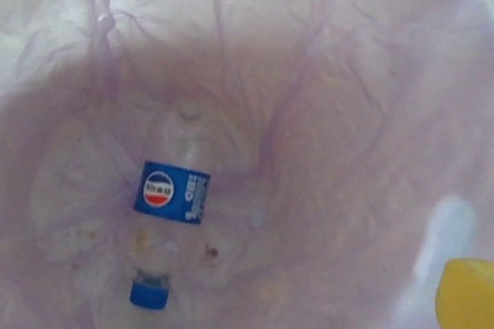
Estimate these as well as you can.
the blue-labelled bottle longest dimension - 179 mm.
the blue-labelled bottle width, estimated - 58 mm.
